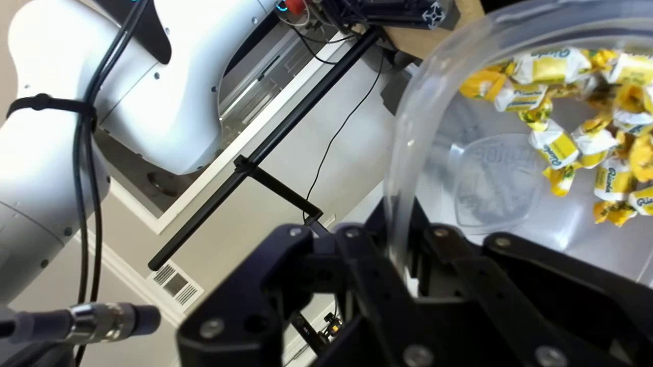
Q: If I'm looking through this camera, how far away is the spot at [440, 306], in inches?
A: 3.7 inches
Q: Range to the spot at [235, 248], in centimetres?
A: 233.5 centimetres
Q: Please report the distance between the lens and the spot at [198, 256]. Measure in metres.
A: 2.330 metres
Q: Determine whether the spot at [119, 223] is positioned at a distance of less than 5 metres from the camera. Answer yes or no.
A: Yes
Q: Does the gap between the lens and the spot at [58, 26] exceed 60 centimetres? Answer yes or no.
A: No
